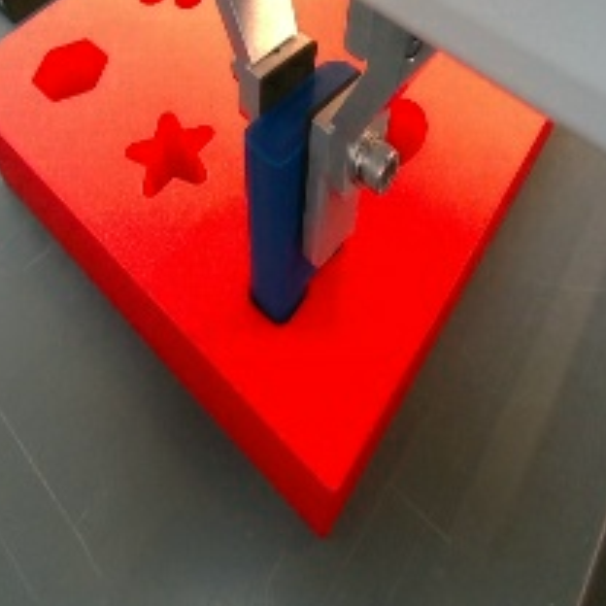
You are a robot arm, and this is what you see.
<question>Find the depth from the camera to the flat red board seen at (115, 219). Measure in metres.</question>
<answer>~0.172 m.</answer>
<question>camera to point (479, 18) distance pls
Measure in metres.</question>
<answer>~0.069 m.</answer>
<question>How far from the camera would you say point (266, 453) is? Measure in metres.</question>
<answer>~0.160 m.</answer>
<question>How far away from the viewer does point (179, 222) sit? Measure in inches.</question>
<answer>~6.8 in.</answer>
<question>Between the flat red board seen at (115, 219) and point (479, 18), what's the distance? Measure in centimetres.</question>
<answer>~14.3 cm.</answer>
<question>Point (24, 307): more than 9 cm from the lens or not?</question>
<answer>Yes.</answer>
